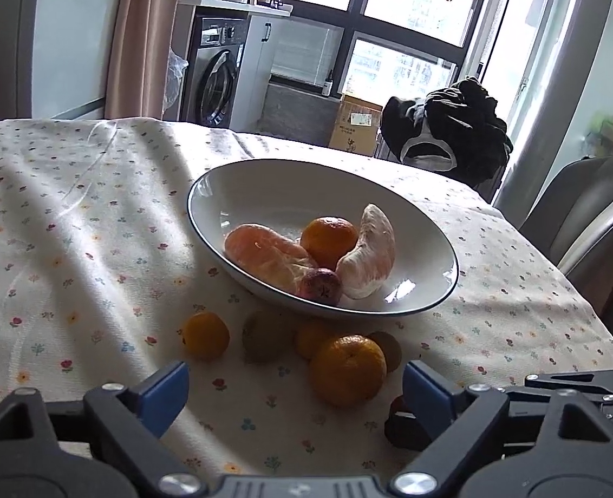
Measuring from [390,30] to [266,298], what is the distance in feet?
9.010

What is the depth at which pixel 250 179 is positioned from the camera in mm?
343

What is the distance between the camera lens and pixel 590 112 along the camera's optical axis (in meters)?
1.072

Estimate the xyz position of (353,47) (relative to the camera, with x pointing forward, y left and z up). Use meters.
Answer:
(2.579, -0.334, 1.424)

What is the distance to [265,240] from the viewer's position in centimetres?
27.2

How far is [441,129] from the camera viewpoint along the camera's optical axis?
3.897 ft

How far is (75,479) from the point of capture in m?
0.052

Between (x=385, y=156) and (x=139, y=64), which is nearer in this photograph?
(x=139, y=64)

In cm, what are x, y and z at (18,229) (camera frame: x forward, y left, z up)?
(24.8, 21.8, 1.8)

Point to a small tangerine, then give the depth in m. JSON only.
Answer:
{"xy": [205, 335], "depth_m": 0.203}

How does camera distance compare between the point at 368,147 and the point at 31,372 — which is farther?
the point at 368,147

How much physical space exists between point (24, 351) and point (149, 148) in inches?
11.85

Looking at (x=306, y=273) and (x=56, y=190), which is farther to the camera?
(x=56, y=190)

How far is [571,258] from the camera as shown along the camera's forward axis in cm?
89.6

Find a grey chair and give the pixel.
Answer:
[595, 212]

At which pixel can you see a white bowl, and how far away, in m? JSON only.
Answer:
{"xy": [280, 191], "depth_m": 0.356}

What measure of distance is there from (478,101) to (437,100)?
0.447 ft

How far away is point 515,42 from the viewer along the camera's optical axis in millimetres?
1672

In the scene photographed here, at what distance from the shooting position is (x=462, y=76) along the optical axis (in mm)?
2420

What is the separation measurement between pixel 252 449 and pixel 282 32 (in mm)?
2951
